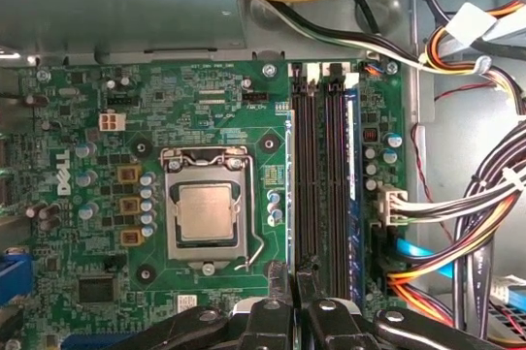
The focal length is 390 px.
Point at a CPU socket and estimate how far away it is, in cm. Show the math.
Position in the image: (210, 190)
Edge pixels: (166, 211), (247, 208)
Span in the image = sqrt((247 - 166)**2 + (211 - 208)**2) = 81 px
Actual span ~ 4.7 cm
Depth = focal length * actual span / span in the image = 390 * 4.7 / 81 = 22.6 cm
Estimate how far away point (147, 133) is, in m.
0.23
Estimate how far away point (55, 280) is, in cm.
22.5
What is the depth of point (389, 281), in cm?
20.4
